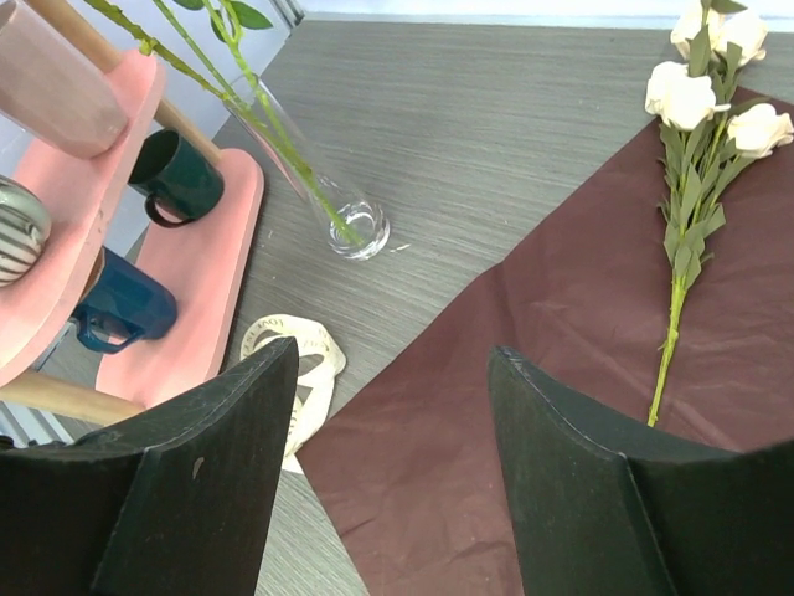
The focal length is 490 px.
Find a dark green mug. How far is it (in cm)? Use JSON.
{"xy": [180, 174], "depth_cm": 57.0}
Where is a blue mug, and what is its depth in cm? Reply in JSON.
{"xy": [124, 304], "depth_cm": 49.2}
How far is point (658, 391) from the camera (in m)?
0.350
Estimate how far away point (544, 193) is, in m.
0.471
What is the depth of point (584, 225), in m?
0.438
